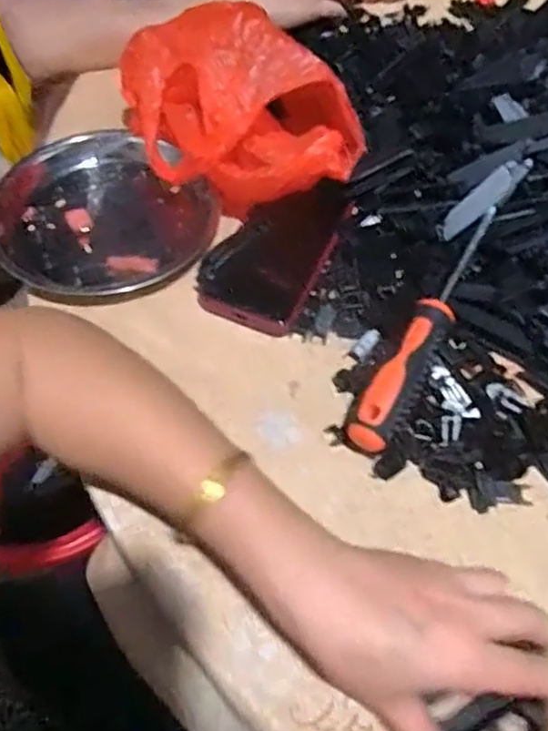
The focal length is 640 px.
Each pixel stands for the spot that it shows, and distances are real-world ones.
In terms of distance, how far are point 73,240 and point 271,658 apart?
0.335 m

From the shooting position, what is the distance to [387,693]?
0.316 metres

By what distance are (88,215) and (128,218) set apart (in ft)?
0.109

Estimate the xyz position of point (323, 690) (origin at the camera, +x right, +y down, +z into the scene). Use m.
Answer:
(0.025, 0.170, 0.362)

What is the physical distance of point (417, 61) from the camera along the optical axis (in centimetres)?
62.8

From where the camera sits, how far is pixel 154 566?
38.9 centimetres

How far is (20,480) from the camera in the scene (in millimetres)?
1057

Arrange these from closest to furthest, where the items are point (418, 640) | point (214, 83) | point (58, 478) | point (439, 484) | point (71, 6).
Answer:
point (418, 640) < point (439, 484) < point (214, 83) < point (71, 6) < point (58, 478)

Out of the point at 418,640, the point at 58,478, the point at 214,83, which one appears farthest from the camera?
the point at 58,478

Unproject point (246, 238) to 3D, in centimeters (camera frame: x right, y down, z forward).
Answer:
(-2.1, -9.7, 48.4)

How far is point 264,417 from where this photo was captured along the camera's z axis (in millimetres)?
444

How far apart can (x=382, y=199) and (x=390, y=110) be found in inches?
4.85

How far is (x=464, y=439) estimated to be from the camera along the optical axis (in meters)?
0.428

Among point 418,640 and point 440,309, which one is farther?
point 440,309

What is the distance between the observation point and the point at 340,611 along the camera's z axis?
30.8 cm

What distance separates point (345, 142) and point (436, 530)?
0.891 feet

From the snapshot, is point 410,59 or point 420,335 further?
point 410,59

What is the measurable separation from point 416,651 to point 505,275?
0.907 feet

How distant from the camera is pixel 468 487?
417mm

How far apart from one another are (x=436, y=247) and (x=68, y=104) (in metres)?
0.408

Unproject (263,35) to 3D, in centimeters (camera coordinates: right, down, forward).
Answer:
(-0.8, -25.0, 46.7)

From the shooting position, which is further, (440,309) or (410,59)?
(410,59)

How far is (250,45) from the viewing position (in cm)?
47.1
